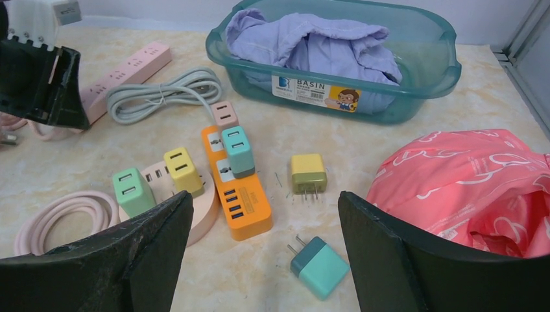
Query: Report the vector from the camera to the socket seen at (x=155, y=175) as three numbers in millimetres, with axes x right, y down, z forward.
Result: (-144, 21, 335)
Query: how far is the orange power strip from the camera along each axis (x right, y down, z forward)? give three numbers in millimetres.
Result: (-32, 50, 306)
